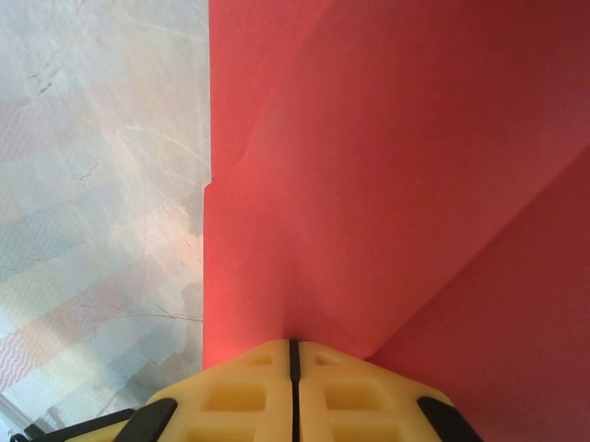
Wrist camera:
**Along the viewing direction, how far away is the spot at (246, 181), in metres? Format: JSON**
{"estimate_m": 0.076}

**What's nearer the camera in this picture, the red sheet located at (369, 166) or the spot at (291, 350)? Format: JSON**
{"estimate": "red sheet located at (369, 166)"}

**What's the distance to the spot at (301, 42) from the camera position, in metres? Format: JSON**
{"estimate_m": 0.057}

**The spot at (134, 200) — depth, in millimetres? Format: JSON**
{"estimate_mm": 104}

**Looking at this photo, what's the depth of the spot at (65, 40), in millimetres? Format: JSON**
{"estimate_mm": 91}

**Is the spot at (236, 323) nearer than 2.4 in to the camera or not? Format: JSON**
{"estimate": false}

